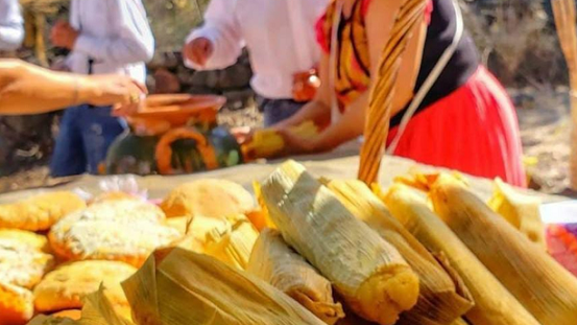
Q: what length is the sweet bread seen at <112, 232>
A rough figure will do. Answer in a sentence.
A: Based on the photo, the length of the sweet bread seen at <112, 232> is estimated at 0.10 metres.
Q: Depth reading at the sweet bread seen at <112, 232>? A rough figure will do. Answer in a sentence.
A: From the lens, the sweet bread seen at <112, 232> is about 0.88 metres away.
